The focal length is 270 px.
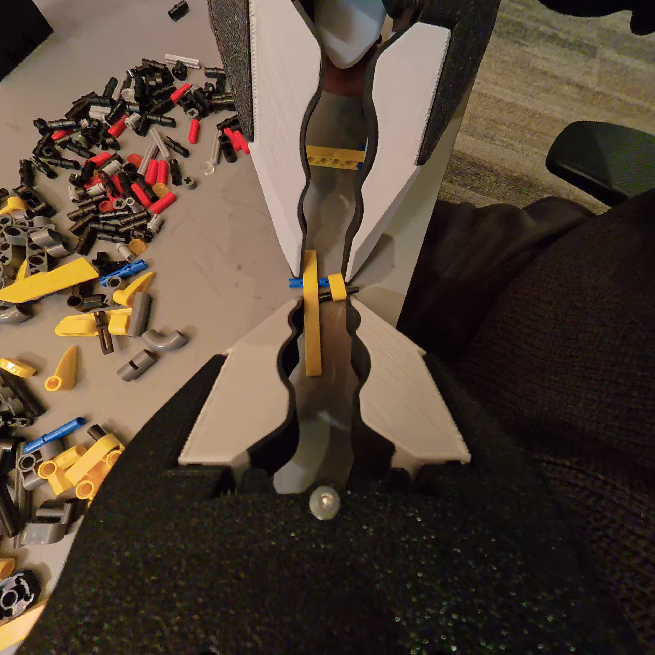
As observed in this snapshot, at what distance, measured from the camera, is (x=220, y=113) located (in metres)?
0.185

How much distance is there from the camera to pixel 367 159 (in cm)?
12.0

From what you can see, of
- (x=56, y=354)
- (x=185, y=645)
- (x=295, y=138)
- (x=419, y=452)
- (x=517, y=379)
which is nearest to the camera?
(x=185, y=645)

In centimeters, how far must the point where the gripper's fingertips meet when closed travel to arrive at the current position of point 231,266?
6.0

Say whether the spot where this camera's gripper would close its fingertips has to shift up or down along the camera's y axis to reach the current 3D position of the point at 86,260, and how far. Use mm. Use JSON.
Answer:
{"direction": "up", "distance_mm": 22}

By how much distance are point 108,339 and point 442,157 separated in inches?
9.04

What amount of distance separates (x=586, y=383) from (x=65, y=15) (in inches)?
16.43

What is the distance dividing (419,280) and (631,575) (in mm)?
207

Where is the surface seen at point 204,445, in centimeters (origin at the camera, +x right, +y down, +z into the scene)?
(-2.9, 2.8, 6.6)

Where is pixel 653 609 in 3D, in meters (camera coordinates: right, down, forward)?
(0.114, 0.098, 0.096)

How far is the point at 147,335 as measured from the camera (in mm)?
140

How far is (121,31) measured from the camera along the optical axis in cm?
19.6

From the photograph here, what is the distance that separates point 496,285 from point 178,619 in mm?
268

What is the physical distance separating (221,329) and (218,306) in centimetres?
1.4

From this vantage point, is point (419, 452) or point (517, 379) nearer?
point (419, 452)

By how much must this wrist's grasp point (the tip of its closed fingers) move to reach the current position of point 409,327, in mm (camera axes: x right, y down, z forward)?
(71, 15, 87)

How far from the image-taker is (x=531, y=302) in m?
0.190

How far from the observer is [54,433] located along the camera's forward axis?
12.8 cm

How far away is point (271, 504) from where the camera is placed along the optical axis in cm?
5.2

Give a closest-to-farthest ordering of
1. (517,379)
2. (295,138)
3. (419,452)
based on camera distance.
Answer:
(419,452) → (295,138) → (517,379)

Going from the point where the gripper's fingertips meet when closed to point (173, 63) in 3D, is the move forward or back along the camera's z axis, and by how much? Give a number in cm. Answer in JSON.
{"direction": "forward", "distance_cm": 3.8}

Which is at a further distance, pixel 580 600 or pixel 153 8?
pixel 153 8

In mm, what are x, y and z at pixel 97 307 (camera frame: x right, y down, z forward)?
(-123, -10, 146)

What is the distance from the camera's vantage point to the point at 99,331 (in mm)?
139

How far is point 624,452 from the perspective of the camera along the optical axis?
0.419ft

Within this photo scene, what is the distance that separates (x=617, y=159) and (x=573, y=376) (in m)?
0.276

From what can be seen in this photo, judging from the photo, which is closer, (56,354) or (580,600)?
(580,600)
